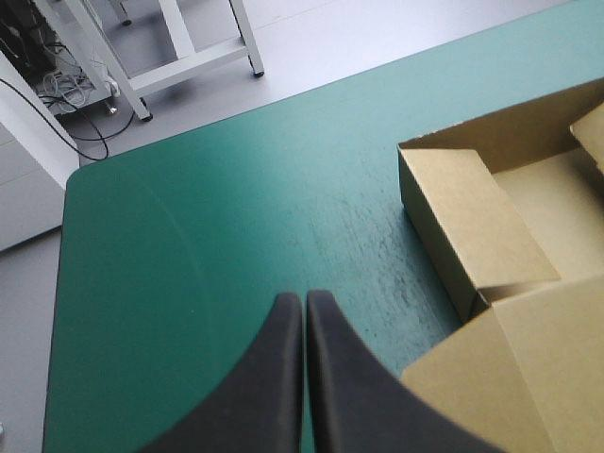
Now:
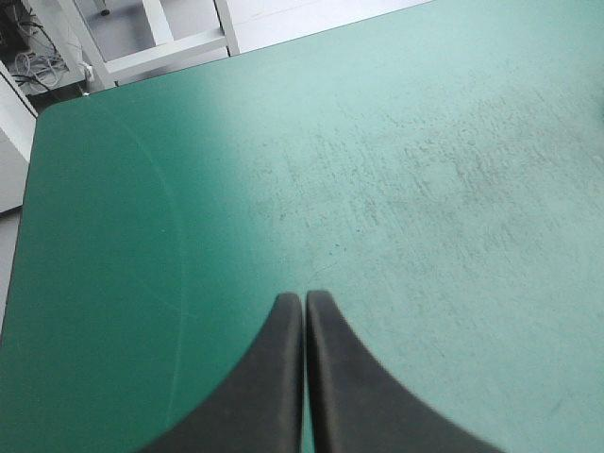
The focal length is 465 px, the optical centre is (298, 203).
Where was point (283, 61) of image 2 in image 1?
[305, 114]
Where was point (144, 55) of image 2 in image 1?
[167, 70]
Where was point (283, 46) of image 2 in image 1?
[304, 96]
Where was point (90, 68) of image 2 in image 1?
[115, 84]
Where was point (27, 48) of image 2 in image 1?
[54, 68]
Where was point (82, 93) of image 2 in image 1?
[109, 109]
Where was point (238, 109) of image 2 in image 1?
[261, 171]
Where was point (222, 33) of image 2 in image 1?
[243, 43]
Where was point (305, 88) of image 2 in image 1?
[328, 146]
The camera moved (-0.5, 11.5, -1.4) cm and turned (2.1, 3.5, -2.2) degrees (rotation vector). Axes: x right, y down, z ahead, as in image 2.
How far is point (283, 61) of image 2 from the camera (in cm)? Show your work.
Match in image 1: (305, 114)
Lens distortion: small
Corrected for the turn = (305, 114) rotated by (-2.1, -3.5, 2.2) degrees = (280, 131)
Disparity in y = 131 − 61 = 70 px
Pixels from centre = 131 − 203 = -72 px
Depth = (focal length × move down − pixels from centre × move ahead) / disparity = (465 × 11.5 − (-72) × (-1.4)) / 70 = (5347.5 − 100.8) / 70 = 5246.7 / 70 = 75.0 cm
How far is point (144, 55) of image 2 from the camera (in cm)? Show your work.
Match in image 1: (167, 70)
Lens distortion: small
Corrected for the turn = (167, 70) rotated by (-2.1, -3.5, 2.2) degrees = (142, 80)
Disparity in y = 80 − 55 = 25 px
Pixels from centre = 80 − 203 = -123 px
Depth = (focal length × move down − pixels from centre × move ahead) / disparity = (465 × 11.5 − (-123) × (-1.4)) / 25 = (5347.5 − 172.2) / 25 = 5175.3 / 25 = 207.0 cm
